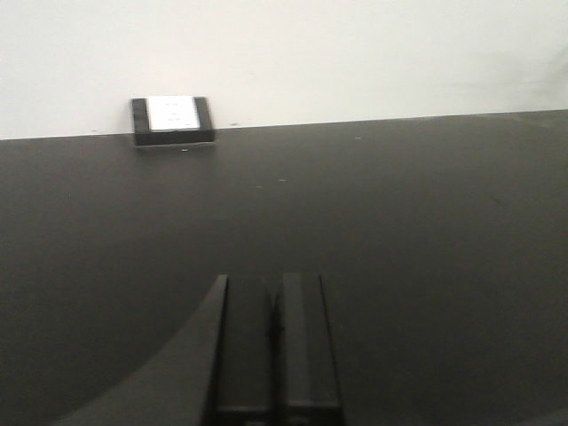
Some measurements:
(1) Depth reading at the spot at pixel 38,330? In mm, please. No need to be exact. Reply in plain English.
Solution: Close to 362 millimeters.
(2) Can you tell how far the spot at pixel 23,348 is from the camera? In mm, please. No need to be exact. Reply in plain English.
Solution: 344 millimeters or so.
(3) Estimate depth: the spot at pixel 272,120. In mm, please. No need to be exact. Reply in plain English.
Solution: 959 millimeters.
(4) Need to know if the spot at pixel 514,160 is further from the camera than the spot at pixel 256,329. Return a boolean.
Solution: True
